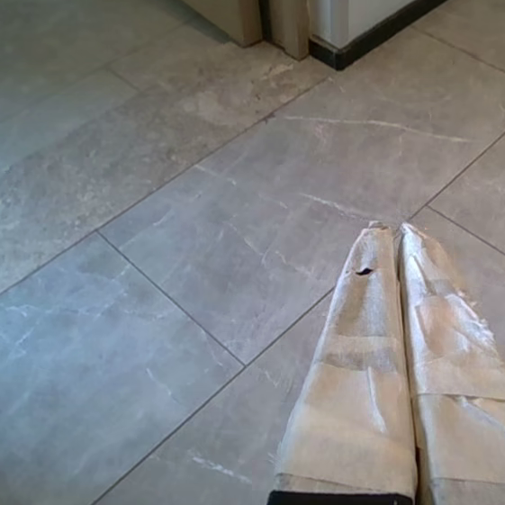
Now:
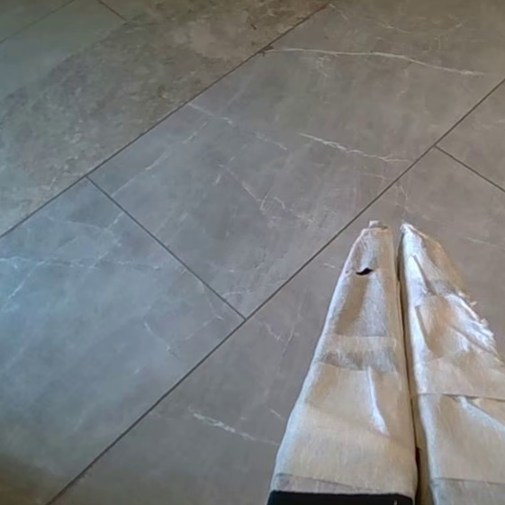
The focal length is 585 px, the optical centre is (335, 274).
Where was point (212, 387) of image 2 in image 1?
[212, 431]
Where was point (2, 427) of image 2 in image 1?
[3, 469]
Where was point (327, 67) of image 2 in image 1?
[325, 134]
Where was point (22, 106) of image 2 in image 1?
[38, 167]
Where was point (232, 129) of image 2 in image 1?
[236, 188]
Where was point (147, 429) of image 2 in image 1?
[146, 473]
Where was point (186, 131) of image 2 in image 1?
[193, 191]
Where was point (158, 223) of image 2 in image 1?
[164, 275]
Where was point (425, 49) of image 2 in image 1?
[416, 118]
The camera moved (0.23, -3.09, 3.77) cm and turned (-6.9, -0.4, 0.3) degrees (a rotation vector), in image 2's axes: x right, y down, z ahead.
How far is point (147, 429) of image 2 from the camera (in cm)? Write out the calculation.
Match in image 1: (146, 473)
Lens distortion: small
Corrected for the turn = (146, 473) rotated by (6.9, 0.4, -0.3) degrees = (157, 398)
Shift in y = 398 - 429 = -31 px
Pixels from centre = 398 - 274 = 124 px
Depth = (focal length * move down - pixels from centre * move ahead) / shift = (585 * (-3.09) - 124 * 3.77) / (-31) = (-1807.65 - 467.48) / (-31) = -2275.13 / (-31) = 73.4 cm
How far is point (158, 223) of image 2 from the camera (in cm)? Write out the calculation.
Match in image 1: (164, 275)
Lens distortion: small
Corrected for the turn = (164, 275) rotated by (6.9, 0.4, -0.3) degrees = (167, 205)
Shift in y = 205 - 223 = -18 px
Pixels from centre = 205 - 274 = -69 px
Depth = (focal length * move down - pixels from centre * move ahead) / shift = (585 * (-3.09) - (-69) * 3.77) / (-18) = (-1807.65 - (-260.13)) / (-18) = -1547.52 / (-18) = 86.0 cm
